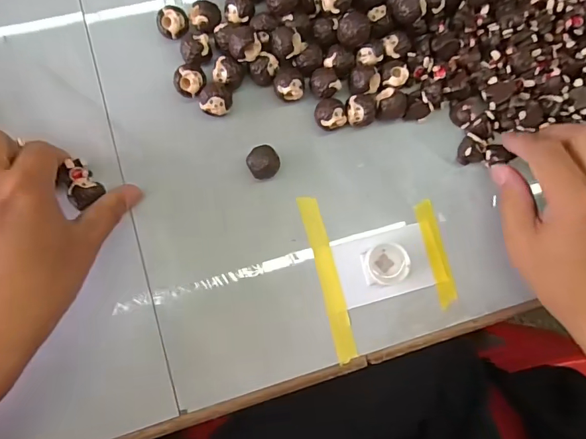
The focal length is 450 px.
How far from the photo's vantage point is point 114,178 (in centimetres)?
33.7

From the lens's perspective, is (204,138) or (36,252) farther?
(204,138)

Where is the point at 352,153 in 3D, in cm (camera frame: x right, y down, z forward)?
(4.9, -5.5, 36.7)

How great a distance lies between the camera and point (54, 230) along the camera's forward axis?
0.260 metres

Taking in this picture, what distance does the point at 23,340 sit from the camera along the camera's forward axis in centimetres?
24.6

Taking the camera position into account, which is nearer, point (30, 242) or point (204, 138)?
point (30, 242)

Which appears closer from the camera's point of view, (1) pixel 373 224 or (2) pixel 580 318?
(2) pixel 580 318

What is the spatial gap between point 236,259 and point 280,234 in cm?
3.9

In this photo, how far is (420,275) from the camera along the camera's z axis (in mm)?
355

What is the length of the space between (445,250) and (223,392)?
20.3cm

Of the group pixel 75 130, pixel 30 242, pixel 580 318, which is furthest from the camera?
pixel 75 130

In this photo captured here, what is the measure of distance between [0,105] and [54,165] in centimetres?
11.3

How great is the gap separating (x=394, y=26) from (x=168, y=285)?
0.278 m

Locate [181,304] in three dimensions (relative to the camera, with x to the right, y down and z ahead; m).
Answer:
(-0.084, 0.064, 0.332)

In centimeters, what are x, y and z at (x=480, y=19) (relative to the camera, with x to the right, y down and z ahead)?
(15.9, -17.1, 38.3)

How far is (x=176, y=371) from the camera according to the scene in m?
0.323

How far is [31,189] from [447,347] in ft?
1.335

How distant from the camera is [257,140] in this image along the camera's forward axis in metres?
0.361

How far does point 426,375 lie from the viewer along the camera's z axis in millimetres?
454

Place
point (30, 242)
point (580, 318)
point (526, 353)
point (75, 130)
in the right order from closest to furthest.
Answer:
point (30, 242)
point (580, 318)
point (75, 130)
point (526, 353)

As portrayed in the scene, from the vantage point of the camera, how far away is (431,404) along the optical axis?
45.0 cm

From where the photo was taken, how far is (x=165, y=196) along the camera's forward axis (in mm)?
346

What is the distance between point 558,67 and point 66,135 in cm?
40.1
